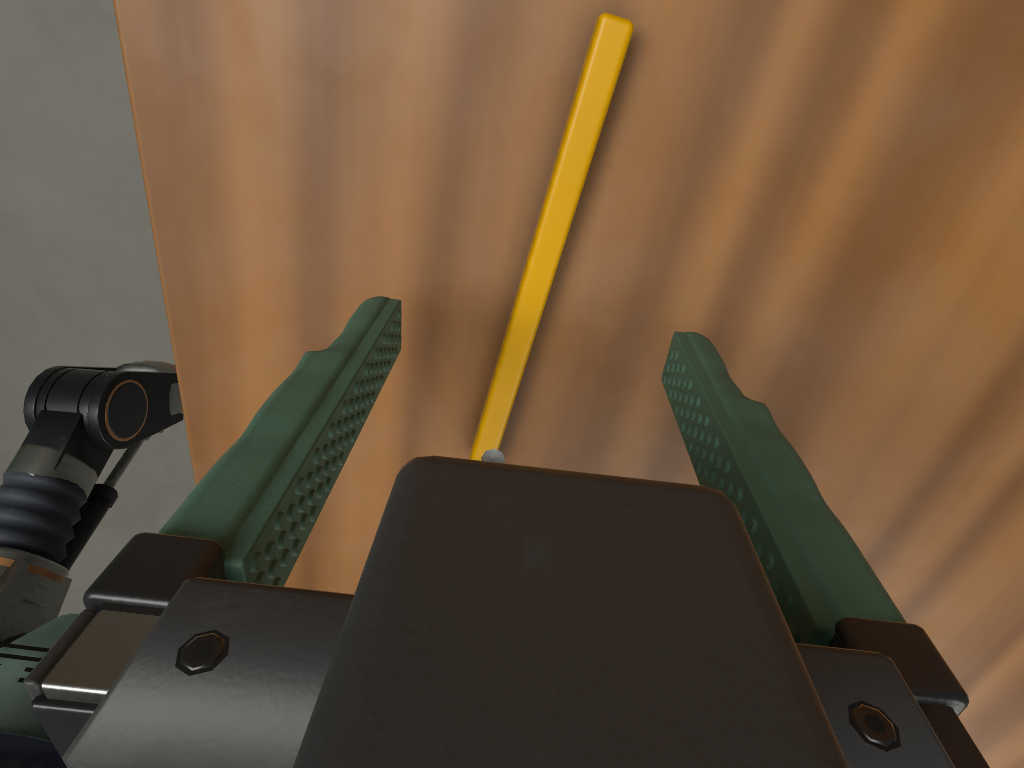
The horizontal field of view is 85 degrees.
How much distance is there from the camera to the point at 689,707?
33mm

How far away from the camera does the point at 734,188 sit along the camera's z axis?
0.581ft

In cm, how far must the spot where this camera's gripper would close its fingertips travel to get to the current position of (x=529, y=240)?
4.0

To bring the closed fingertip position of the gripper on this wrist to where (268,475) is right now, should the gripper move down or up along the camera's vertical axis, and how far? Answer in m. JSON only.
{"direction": "down", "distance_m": 0.029}

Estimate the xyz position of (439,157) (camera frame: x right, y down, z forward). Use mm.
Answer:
(-23, -72, 176)

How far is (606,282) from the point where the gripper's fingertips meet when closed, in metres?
0.043

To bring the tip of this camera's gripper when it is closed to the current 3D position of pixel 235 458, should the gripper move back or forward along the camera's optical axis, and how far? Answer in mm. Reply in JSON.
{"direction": "back", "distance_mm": 73}

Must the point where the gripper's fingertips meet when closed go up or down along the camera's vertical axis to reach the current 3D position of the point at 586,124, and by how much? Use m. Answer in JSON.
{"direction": "up", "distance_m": 0.062}

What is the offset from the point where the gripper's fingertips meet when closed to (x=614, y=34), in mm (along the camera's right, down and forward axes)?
(21, -81, -19)

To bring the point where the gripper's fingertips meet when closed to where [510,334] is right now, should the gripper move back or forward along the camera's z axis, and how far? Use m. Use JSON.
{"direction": "forward", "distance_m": 0.027}

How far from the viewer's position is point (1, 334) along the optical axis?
124.6cm

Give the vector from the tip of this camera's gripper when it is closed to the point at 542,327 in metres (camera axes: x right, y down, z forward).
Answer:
(0.004, -0.007, 0.035)

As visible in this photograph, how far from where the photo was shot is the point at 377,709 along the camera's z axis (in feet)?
0.101

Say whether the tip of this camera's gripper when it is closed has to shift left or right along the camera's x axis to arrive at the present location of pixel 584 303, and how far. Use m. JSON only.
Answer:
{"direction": "right", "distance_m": 0.019}

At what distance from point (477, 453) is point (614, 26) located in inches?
5.86

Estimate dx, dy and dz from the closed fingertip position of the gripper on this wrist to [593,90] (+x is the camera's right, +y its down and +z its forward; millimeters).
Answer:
(16, -69, -12)

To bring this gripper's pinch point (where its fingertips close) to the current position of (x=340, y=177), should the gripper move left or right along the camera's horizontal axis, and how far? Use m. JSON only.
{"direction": "left", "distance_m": 0.062}

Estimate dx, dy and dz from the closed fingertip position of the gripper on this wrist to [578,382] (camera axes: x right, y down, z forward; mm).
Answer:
(19, 13, 46)
